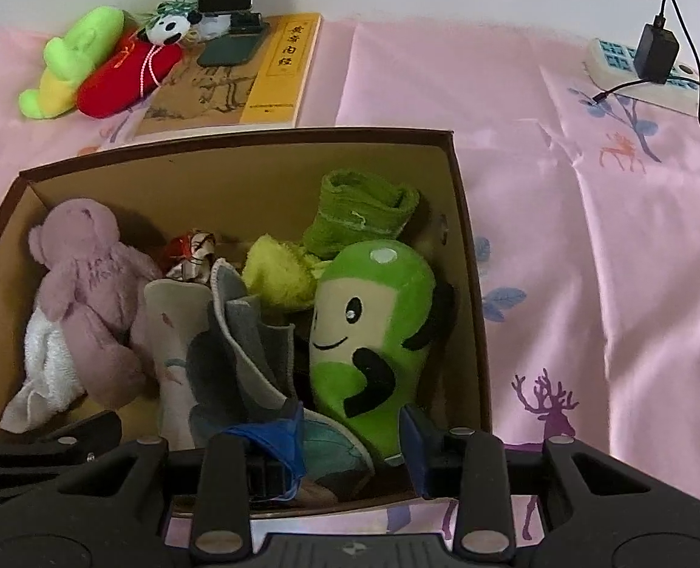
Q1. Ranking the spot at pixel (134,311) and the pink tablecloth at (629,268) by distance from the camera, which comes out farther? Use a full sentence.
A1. Comparing how far the spot at pixel (134,311) and the pink tablecloth at (629,268) are from the camera, the farther is the pink tablecloth at (629,268).

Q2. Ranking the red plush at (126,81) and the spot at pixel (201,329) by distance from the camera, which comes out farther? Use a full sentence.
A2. Comparing how far the red plush at (126,81) and the spot at pixel (201,329) are from the camera, the farther is the red plush at (126,81).

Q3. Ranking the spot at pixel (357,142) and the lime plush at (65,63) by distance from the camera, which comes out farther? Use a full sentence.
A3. Comparing how far the spot at pixel (357,142) and the lime plush at (65,63) are from the camera, the farther is the lime plush at (65,63).

